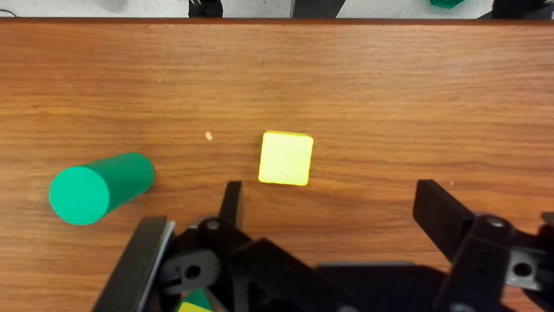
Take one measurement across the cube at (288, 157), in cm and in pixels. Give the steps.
Real span ≈ 3.2 cm
Endpoints: (260, 155), (310, 160)
Span in pixels = √((310 − 260)² + (160 − 155)²) = 50 px
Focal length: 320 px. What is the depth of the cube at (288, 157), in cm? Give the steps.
Distance = focal length × real span / span in pixels = 320 × 3.2 / 50 = 20.5 cm
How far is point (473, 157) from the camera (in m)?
0.233
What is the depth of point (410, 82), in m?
0.223
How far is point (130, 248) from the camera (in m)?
0.100
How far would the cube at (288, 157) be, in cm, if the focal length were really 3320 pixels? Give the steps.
Distance = focal length × real span / span in pixels = 3320 × 3.2 / 50 = 212.5 cm
